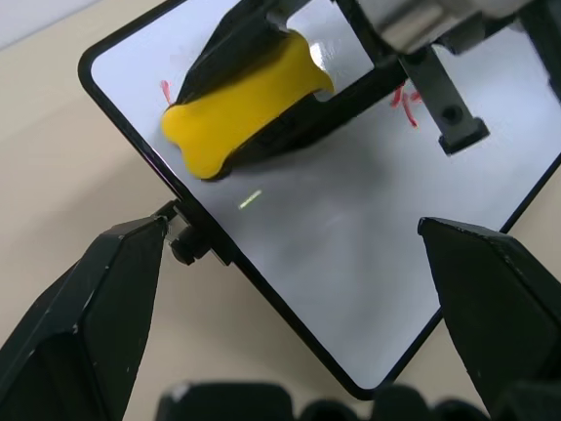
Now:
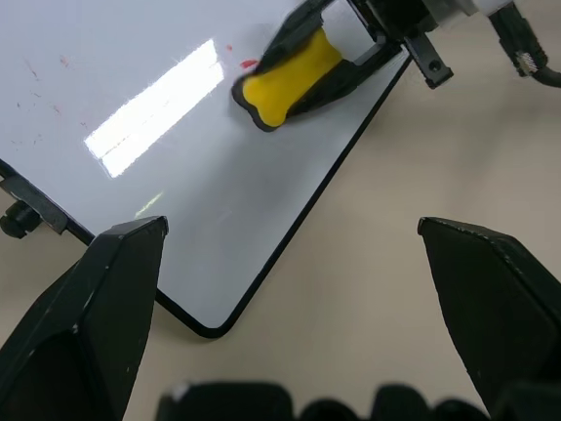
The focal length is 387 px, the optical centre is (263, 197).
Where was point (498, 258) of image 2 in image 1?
on the gripper
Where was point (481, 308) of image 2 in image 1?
on the gripper
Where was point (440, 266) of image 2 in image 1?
on the gripper
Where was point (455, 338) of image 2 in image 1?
on the gripper
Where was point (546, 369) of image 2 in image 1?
on the gripper
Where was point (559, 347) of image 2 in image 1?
on the gripper
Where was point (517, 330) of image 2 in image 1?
on the gripper
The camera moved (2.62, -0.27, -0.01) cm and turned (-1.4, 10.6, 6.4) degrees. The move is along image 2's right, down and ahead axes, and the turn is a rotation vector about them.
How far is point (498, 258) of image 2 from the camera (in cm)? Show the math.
In image 1: it moves with the camera, so can't triangulate
Depth ≈ 7.1 cm
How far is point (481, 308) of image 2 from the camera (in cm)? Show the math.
In image 1: it moves with the camera, so can't triangulate
Depth ≈ 7.5 cm
